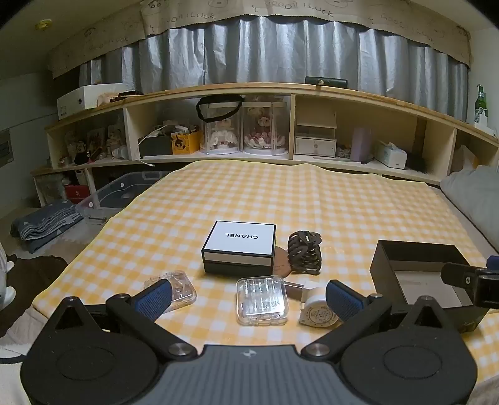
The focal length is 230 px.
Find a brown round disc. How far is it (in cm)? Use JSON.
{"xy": [281, 269], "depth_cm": 39.0}
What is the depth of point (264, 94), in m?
0.766
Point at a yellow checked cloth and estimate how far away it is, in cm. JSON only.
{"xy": [160, 234], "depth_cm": 46.3}
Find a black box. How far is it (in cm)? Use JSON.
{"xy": [236, 249], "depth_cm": 35.9}
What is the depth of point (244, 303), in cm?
30.9
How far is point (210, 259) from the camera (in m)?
0.364
